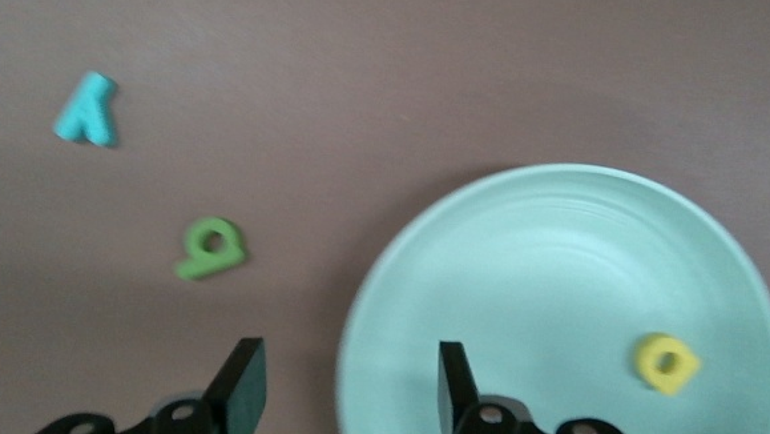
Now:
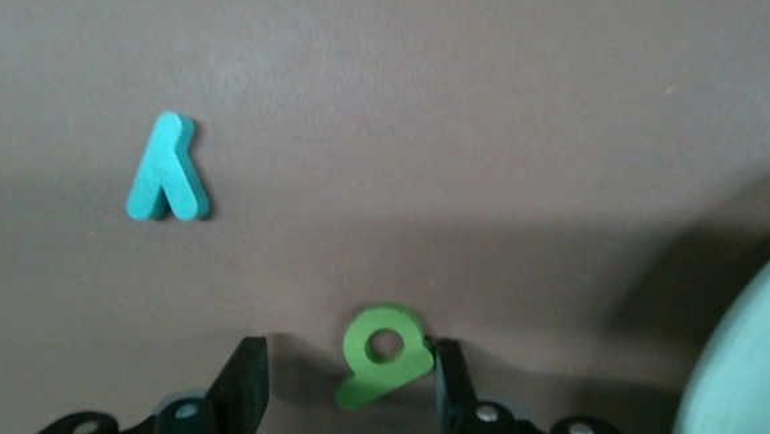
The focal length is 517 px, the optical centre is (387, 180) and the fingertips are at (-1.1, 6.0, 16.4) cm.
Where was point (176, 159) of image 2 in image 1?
[96, 104]
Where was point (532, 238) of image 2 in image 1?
[313, 188]
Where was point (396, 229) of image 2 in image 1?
[231, 171]
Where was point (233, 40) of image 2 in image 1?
[148, 35]
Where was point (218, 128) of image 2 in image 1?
[128, 89]
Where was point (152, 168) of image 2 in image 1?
[77, 107]
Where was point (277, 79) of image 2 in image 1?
[173, 64]
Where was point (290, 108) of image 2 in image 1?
[178, 85]
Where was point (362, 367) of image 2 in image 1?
[195, 253]
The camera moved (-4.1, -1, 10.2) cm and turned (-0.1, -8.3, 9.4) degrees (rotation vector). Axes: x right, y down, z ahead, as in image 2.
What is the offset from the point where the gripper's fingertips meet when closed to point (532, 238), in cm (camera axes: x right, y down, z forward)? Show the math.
Same point in image 1: (313, 188)
Lens distortion: small
Without the rotation = (313, 188) rotated by (0.1, 8.3, -9.4) degrees = (390, 193)
Shift in x = 390 - 532 = -142 px
Pixels from centre = 390 - 387 = 3 px
Depth = (focal length · move right - pixels from centre · move ahead) / shift = (517 · (-4.1) - 3 · 10.2) / (-142) = (-2119.7 - 30.6) / (-142) = -2150.3 / (-142) = 15.1 cm
Right of the camera = (x - centre x) · depth / focal length = (532 - 387) · 15.1 / 517 = 4.2 cm
Down from the camera = (y - centre y) · depth / focal length = (238 - 180) · 15.1 / 517 = 1.7 cm
Offset = (right, down, depth) - fingertips = (4.2, 1.7, 15.1) - (-1.1, 6.0, 16.4) = (5.3, -4.3, -1.3) cm
Would the fingertips close on that exact spot? no
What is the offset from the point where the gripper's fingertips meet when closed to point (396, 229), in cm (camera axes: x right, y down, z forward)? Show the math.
Same point in image 1: (231, 171)
Lens distortion: small
Without the rotation = (231, 171) rotated by (0.1, 8.3, -9.4) degrees = (310, 189)
Shift in x = 310 - 396 = -86 px
Pixels from centre = 310 - 387 = -77 px
Depth = (focal length · move right - pixels from centre · move ahead) / shift = (517 · (-4.1) - (-77) · 10.2) / (-86) = (-2119.7 - (-785.4)) / (-86) = -1334.3 / (-86) = 15.5 cm
Right of the camera = (x - centre x) · depth / focal length = (396 - 387) · 15.5 / 517 = 0.3 cm
Down from the camera = (y - centre y) · depth / focal length = (229 - 180) · 15.5 / 517 = 1.5 cm
Offset = (right, down, depth) - fingertips = (0.3, 1.5, 15.5) - (-1.1, 6.0, 16.4) = (1.4, -4.5, -0.9) cm
Would the fingertips close on that exact spot? no
